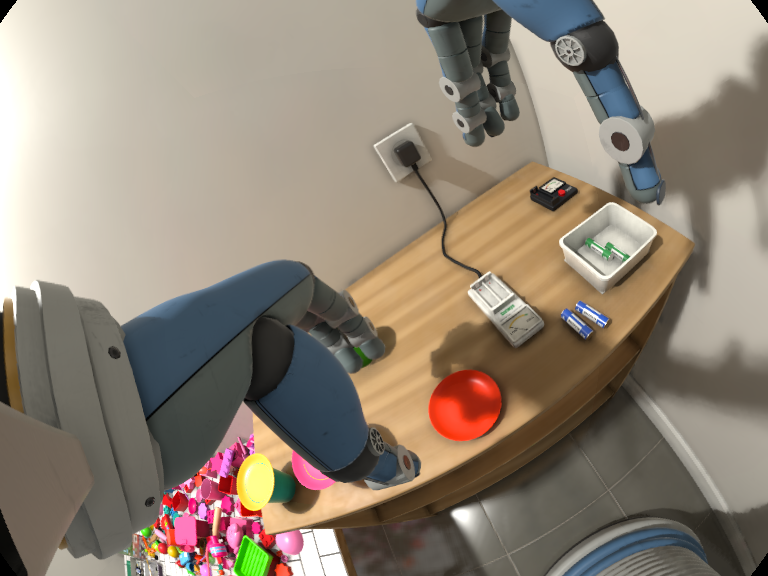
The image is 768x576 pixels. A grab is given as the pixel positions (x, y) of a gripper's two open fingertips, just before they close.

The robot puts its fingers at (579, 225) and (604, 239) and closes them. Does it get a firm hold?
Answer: Yes

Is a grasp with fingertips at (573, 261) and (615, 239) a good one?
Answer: No

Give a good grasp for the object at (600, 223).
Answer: [[601, 240], [649, 267]]

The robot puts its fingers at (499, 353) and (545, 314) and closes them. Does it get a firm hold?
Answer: No

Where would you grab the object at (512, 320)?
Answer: [[483, 324], [523, 293]]

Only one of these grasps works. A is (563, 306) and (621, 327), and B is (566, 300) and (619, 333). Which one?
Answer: B

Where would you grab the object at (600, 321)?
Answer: [[569, 305], [614, 329]]

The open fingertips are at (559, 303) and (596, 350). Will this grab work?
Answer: Yes

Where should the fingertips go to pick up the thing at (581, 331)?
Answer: [[561, 309], [593, 344]]

